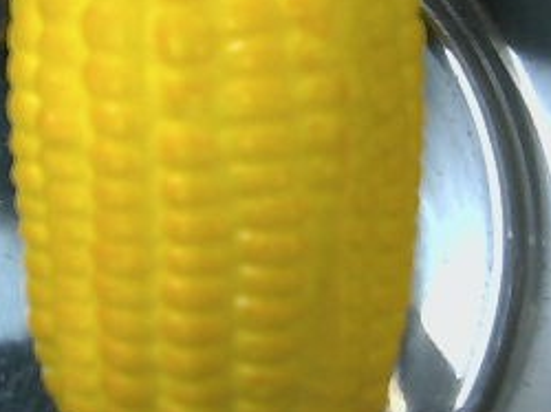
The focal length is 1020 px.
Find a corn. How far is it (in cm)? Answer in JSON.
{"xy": [217, 14], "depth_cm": 12.2}
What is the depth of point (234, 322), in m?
0.129
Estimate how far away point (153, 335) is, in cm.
13.1
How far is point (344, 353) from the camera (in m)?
0.135
